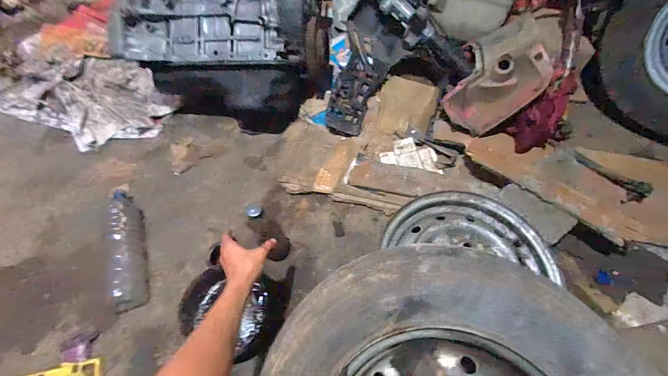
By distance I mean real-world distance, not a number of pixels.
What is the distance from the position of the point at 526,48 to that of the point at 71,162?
1.396 meters

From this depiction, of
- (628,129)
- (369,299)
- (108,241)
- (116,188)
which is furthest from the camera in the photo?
(628,129)

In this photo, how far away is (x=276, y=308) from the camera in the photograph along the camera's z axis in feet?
2.330

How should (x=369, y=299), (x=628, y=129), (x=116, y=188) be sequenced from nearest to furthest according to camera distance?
(x=369, y=299) < (x=116, y=188) < (x=628, y=129)

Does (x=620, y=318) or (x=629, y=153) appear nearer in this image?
(x=620, y=318)

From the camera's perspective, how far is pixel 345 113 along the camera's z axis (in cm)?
100.3

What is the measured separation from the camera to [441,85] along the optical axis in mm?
998

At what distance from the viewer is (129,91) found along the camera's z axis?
107.6cm

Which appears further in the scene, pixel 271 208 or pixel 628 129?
pixel 628 129

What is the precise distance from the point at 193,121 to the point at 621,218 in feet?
3.983

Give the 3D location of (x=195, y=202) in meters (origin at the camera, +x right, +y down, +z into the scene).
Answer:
(-0.392, 0.042, 0.870)

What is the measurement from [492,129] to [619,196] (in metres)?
0.361

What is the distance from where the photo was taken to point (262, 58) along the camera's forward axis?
0.812 m

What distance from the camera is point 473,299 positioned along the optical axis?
0.412 meters

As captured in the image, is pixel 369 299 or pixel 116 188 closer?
pixel 369 299

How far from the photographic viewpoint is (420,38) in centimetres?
96.4

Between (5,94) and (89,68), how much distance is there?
289 mm

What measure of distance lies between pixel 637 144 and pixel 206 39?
4.622 ft

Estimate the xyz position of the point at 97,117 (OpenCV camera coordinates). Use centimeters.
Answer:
(-79.3, -23.8, 102.9)

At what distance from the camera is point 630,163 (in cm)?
107.6

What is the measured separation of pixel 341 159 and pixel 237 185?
1.047 feet

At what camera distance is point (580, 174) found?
0.813 metres

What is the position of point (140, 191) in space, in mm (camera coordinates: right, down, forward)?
(-555, 10, 881)
